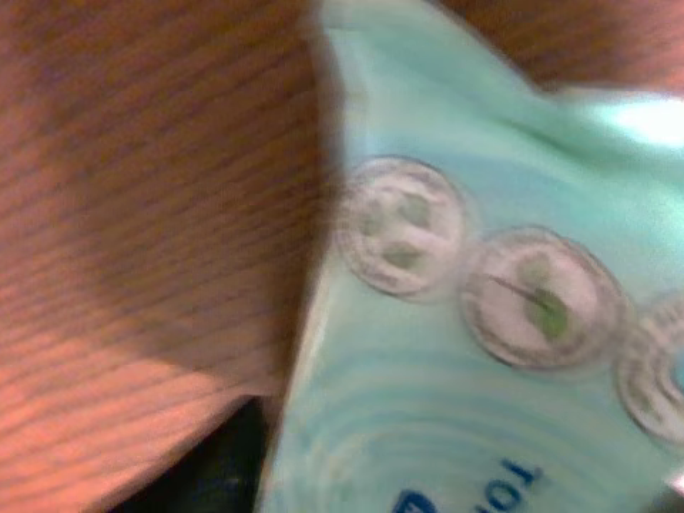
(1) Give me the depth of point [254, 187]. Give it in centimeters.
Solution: Approximately 8.4 cm.
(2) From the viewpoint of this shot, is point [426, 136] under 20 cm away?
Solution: yes
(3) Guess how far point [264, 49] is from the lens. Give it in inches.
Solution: I'd say 2.9 in.
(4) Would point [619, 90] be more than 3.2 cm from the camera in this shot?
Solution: yes
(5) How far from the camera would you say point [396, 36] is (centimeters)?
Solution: Somewhere near 7.1 cm.
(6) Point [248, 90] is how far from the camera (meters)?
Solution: Roughly 0.077 m from the viewpoint.
